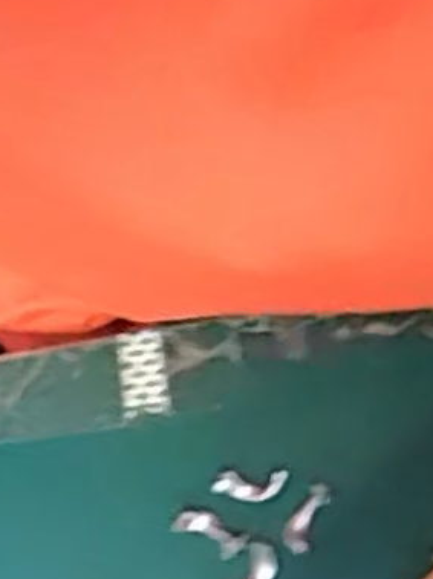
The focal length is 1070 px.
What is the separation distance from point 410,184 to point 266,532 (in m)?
0.126

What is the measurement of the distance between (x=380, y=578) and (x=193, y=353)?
3.47 inches

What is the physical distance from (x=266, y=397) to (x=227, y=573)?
0.055 meters

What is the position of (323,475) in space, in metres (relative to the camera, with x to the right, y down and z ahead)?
(0.032, 0.056, 0.321)

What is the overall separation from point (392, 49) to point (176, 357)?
0.495 ft

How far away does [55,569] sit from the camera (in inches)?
12.52

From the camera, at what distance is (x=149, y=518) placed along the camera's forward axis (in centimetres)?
32.1

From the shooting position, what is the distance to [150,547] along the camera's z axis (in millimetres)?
318

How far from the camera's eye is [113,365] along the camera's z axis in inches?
13.30

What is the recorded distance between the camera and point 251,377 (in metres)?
0.336

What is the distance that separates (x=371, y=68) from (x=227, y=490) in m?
0.150

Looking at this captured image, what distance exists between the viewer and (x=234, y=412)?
1.085 feet

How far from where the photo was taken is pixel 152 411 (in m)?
0.333

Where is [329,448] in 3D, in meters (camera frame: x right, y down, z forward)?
(0.034, 0.048, 0.325)

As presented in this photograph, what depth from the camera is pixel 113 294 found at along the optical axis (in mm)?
312

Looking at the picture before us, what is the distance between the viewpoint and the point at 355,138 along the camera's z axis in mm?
230

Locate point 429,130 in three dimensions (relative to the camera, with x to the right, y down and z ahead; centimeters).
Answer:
(4.5, -3.3, 22.6)

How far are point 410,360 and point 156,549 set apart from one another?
0.320 feet
